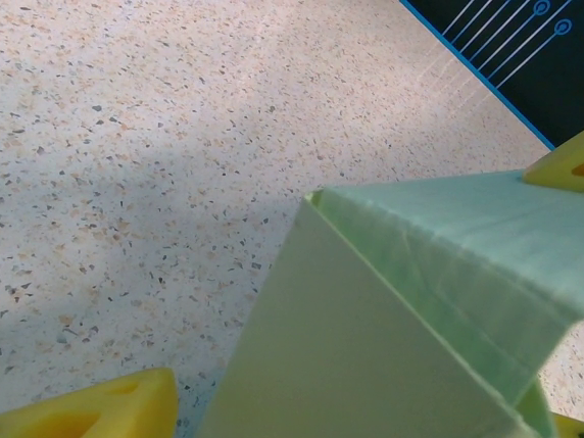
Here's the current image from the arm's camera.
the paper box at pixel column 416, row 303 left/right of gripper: Right
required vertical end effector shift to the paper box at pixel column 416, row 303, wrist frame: Up 1.6in
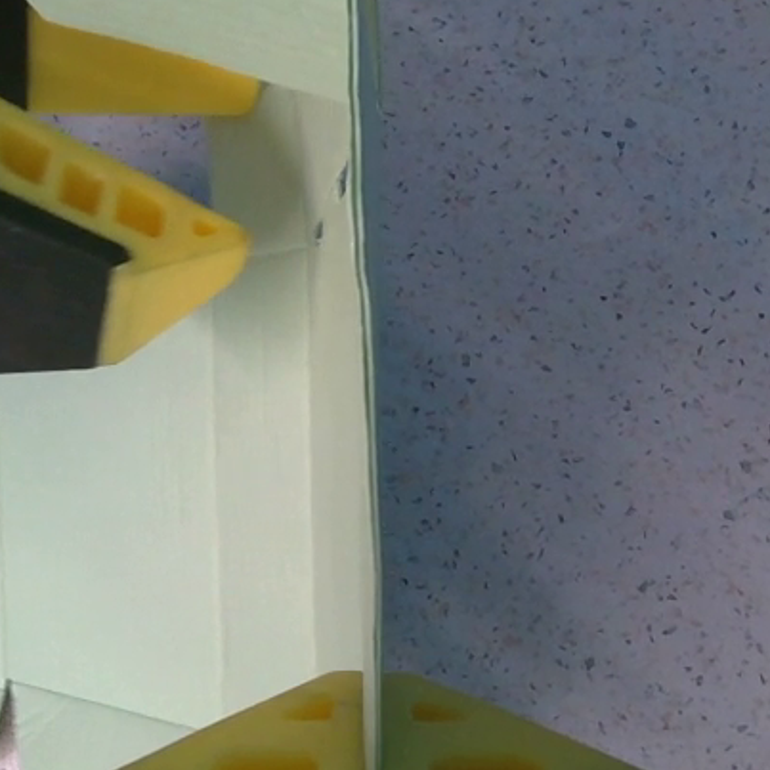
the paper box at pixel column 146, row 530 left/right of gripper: Left
